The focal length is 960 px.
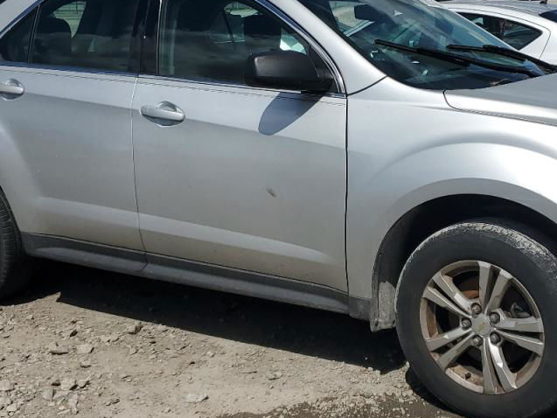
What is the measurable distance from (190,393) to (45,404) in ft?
2.09

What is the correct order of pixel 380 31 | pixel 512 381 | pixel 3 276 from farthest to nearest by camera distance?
pixel 3 276 > pixel 380 31 > pixel 512 381

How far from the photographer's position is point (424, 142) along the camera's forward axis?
3838mm

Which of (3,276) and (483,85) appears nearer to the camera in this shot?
(483,85)

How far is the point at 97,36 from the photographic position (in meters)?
4.99

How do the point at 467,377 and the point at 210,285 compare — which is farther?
the point at 210,285

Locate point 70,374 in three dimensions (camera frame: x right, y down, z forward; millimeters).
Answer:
(-982, 786, 4689)

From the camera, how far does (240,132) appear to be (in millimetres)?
4306

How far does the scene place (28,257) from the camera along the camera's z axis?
5465 millimetres

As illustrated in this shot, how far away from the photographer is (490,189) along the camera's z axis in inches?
144

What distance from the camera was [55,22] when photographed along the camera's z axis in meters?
5.18

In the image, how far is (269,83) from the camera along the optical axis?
408 centimetres

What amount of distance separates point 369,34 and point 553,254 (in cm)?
139

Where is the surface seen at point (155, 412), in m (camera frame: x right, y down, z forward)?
(-0.53, 0.87, 4.22)

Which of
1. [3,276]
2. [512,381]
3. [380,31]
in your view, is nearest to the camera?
[512,381]

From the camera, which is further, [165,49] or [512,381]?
[165,49]

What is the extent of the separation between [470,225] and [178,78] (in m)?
1.67

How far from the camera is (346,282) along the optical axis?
4.13 metres

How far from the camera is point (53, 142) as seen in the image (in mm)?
4965

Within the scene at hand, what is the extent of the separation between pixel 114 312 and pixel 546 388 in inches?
107

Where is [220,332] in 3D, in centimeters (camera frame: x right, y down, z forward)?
(-30, 65, 509)

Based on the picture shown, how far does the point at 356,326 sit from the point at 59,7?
91.0 inches

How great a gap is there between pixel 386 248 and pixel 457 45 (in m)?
1.26
